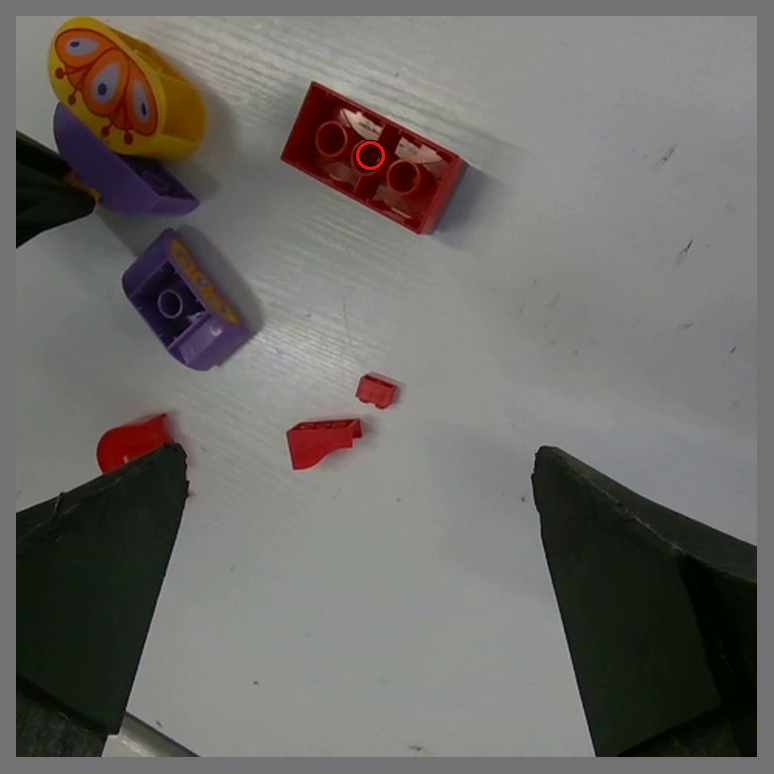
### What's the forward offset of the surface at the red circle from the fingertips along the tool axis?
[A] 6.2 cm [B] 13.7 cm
B

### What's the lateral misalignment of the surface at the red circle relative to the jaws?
Right by 0.1 cm.

